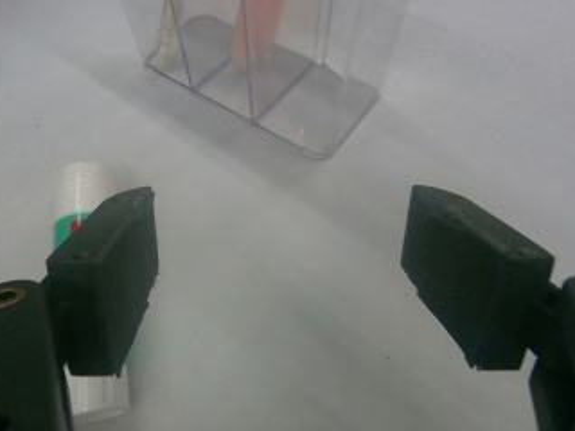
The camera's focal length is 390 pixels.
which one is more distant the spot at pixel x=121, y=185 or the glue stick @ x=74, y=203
the spot at pixel x=121, y=185
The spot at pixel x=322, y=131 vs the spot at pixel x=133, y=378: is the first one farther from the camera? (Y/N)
Y
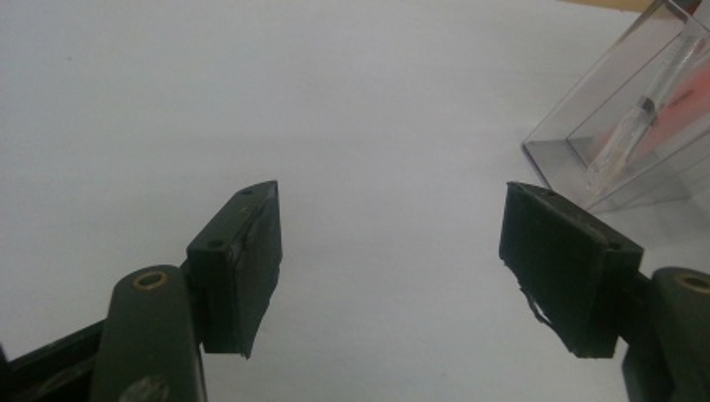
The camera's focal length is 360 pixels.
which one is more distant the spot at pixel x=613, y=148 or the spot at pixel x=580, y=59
the spot at pixel x=580, y=59
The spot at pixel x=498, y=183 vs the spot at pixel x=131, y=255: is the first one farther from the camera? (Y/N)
Y
